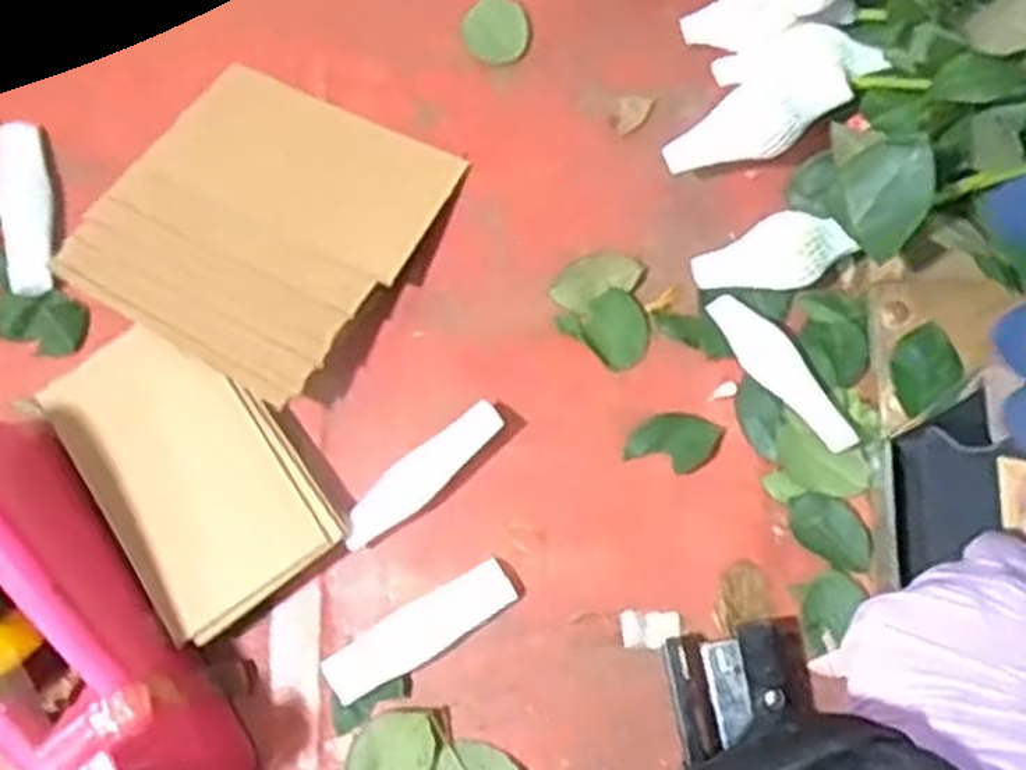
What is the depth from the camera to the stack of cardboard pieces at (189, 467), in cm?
48.8
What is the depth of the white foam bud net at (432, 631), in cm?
47.1
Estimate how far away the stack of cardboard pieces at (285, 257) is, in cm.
50.8
